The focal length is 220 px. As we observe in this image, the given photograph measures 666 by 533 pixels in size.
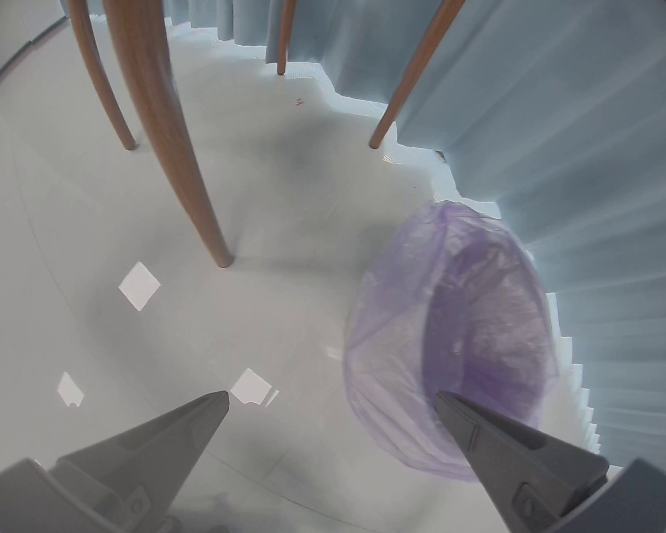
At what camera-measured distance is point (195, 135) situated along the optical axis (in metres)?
0.412

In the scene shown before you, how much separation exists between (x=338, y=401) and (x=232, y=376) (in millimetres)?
189

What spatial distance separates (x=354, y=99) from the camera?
547 millimetres

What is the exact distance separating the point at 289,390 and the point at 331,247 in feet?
0.874

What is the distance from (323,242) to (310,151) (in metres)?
0.217

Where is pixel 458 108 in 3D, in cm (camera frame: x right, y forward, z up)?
(26.2, 37.6, 33.7)

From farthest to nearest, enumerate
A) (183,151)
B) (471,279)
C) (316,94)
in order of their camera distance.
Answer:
(316,94) → (471,279) → (183,151)

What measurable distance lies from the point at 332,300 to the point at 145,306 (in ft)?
1.094

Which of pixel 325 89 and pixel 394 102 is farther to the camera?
pixel 325 89

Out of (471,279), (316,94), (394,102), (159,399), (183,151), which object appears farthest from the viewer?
(316,94)

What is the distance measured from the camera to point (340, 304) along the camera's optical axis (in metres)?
0.392

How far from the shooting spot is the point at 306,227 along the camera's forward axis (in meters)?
0.412

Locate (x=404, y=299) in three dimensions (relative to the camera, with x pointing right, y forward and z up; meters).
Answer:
(0.057, 0.172, -0.025)

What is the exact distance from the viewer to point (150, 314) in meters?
0.305

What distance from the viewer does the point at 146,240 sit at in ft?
1.096

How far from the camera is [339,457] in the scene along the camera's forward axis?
0.319 meters

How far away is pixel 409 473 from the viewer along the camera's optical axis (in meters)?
0.337

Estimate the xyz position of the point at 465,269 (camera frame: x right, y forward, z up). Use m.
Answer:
(0.135, 0.206, -0.001)

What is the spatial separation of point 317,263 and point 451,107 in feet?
1.405

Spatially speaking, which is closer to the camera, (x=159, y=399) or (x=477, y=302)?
(x=477, y=302)

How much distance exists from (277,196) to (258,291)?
188 mm

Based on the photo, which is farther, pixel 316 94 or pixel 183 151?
pixel 316 94

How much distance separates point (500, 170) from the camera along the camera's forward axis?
14.70 inches
